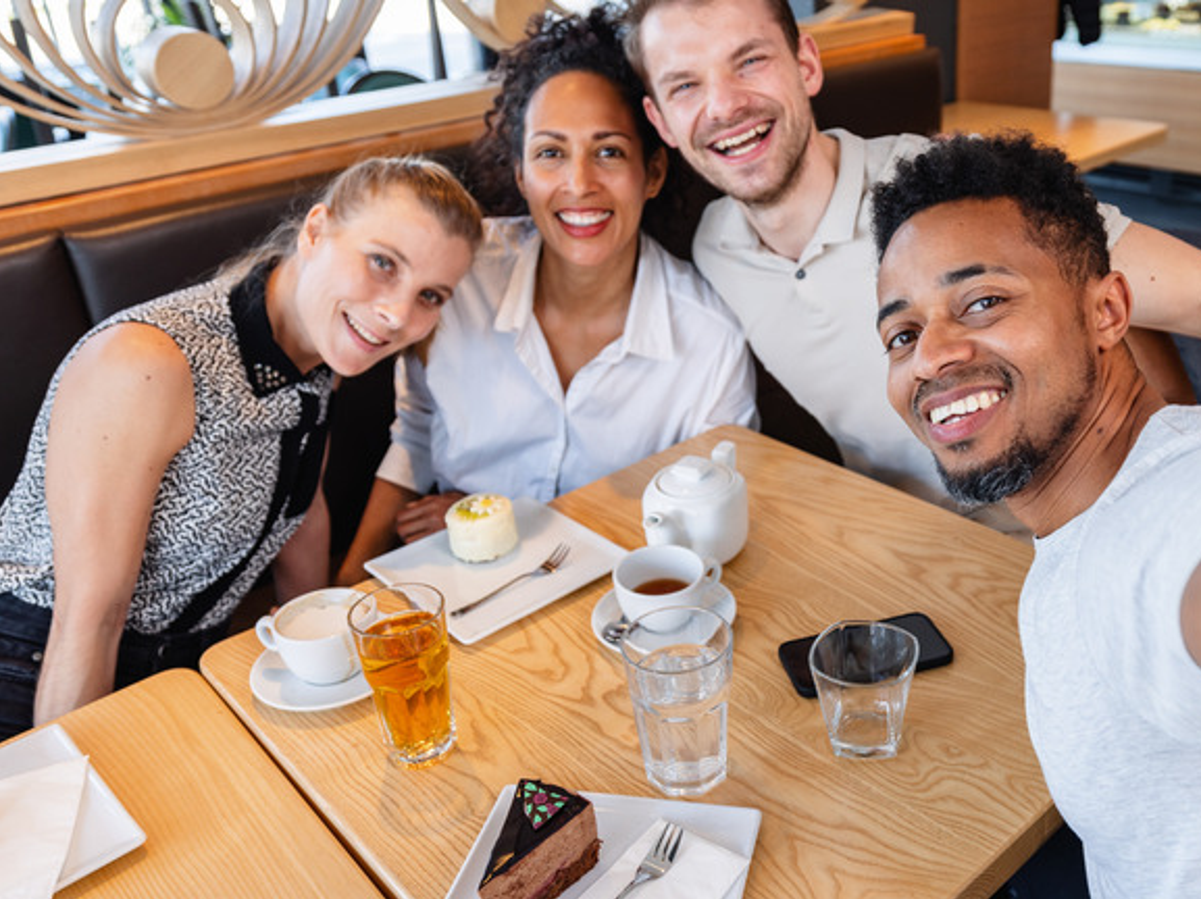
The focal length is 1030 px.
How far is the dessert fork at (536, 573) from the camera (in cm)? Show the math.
Edge pixels: (455, 617), (570, 546)
Physical span ≈ 19.0 cm
Span in the image = √((570 - 455)² + (617 - 546)²) = 135 px
Distance from the camera = focal length · physical span / span in the image = 1030 · 19.0 / 135 = 145.0 cm
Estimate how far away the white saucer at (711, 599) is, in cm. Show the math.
Edge pixels: (590, 631), (734, 595)
Physical span ≈ 18.8 cm
Span in the image = √((734 - 590)² + (631 - 595)²) = 148 px
Distance from the camera = focal length · physical span / span in the image = 1030 · 18.8 / 148 = 130.8 cm
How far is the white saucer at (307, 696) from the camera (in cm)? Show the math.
Edge pixels: (252, 665), (371, 695)
Physical span ≈ 14.3 cm
Span in the image = √((371 - 252)² + (695 - 665)²) = 123 px
Distance from the camera = focal length · physical span / span in the image = 1030 · 14.3 / 123 = 119.7 cm
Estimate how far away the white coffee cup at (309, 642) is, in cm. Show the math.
Edge pixels: (259, 636), (352, 636)
Physical span ≈ 11.0 cm
Span in the image = 352 - 259 = 93 px
Distance from the camera = focal length · physical span / span in the image = 1030 · 11.0 / 93 = 121.8 cm
